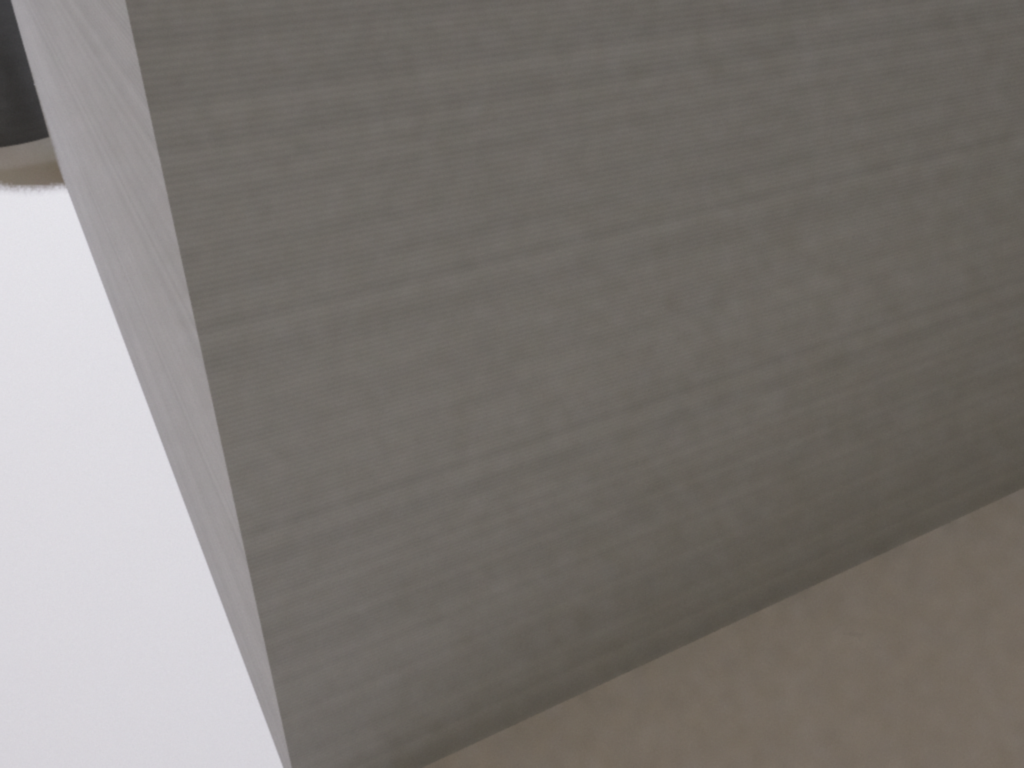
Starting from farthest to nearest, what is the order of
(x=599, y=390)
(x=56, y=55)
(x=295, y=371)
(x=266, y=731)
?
(x=56, y=55), (x=266, y=731), (x=599, y=390), (x=295, y=371)

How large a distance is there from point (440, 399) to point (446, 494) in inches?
0.56

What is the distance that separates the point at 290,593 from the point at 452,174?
53 mm

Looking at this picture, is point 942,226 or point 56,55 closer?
point 942,226

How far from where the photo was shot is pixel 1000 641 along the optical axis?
0.525 feet

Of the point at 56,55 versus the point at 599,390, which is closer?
the point at 599,390

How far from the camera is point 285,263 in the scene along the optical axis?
0.088 metres

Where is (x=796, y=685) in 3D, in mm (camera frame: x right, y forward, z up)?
(47, 152, -49)

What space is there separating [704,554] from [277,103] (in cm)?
9.9

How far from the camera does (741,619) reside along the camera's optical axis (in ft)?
0.538

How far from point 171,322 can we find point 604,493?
0.198 ft

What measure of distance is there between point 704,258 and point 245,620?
0.079 m

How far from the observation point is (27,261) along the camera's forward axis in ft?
0.922

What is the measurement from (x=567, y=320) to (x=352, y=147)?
3.5 centimetres

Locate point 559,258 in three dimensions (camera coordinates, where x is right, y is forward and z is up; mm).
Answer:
(5, 104, 14)

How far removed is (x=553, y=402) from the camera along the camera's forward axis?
115 mm

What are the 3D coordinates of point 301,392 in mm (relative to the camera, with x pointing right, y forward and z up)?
(-22, 96, -1)

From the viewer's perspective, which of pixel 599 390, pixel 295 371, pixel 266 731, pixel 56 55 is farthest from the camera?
pixel 56 55

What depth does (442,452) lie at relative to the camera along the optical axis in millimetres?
110

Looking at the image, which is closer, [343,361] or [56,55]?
[343,361]

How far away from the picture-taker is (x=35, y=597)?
168 mm

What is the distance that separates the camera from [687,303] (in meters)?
0.118

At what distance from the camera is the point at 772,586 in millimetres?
164
